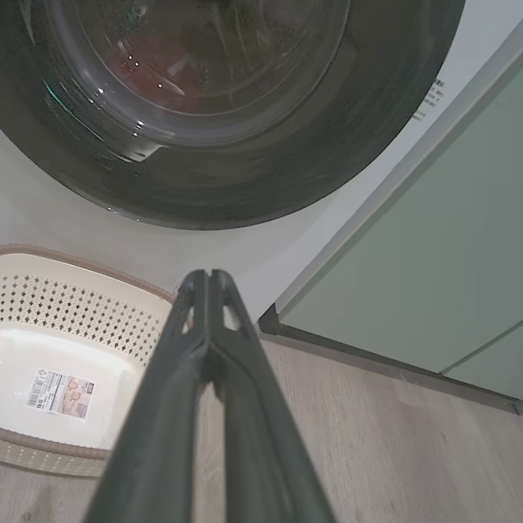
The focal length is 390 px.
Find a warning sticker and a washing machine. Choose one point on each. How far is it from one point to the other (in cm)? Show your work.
Warning sticker: at (60, 391), depth ≈ 54.5 cm
Washing machine: at (159, 117), depth ≈ 47.5 cm
Difference across the image ≈ 39.2 cm
Depth difference = 54.5 − 47.5 = 7.0 cm
Straight-line distance = √(difference across the image² + depth difference²) = √(39.2² + 7.0²) = 39.8 cm
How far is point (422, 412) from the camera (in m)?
0.857
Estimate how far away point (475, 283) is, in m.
0.638
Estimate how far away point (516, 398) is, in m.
1.009
